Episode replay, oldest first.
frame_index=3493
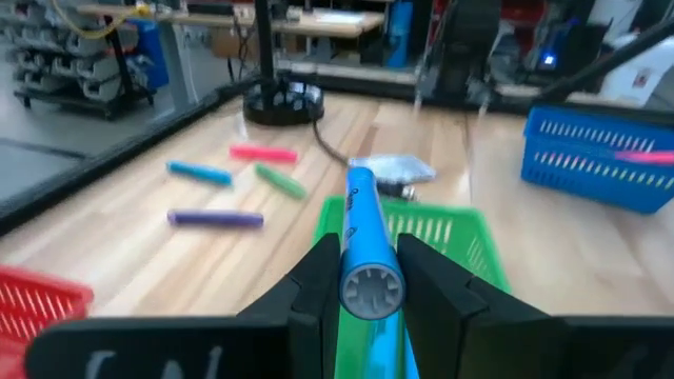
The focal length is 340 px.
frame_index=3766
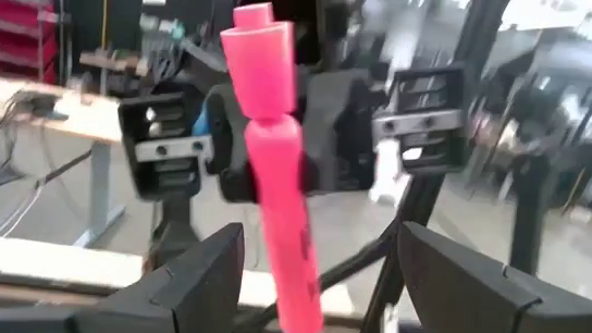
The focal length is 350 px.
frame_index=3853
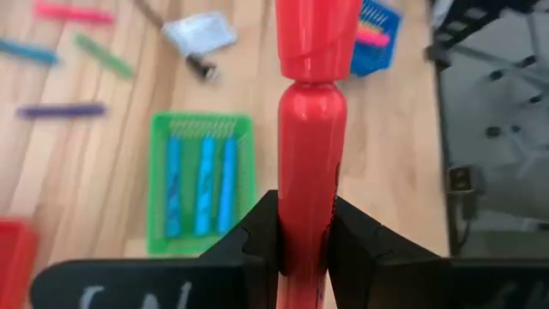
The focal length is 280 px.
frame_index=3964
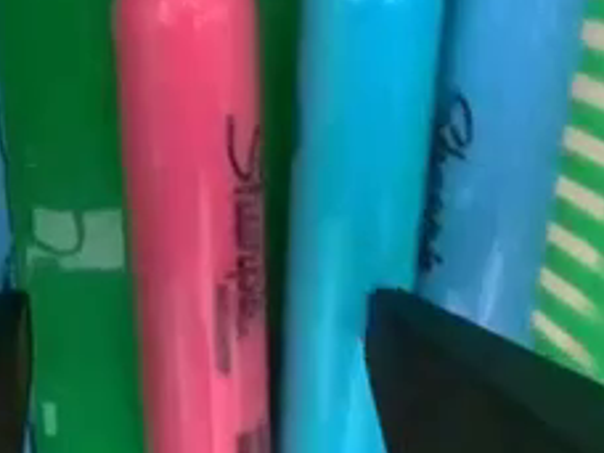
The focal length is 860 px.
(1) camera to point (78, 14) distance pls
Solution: 4.2in
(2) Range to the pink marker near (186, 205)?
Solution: 4.1in
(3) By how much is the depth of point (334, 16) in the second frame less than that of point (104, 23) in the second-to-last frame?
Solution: 6.8in
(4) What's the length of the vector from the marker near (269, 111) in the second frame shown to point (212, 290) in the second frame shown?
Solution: 2.1in
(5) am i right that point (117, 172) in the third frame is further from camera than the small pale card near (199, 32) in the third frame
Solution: No
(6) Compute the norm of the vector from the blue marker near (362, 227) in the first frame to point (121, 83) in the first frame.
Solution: 121.8in
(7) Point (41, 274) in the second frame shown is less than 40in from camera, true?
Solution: Yes
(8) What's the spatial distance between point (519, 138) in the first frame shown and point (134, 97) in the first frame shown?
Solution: 118.8in
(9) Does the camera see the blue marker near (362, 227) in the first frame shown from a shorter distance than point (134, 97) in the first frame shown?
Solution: Yes
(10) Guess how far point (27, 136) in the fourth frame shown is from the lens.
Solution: 4.4in
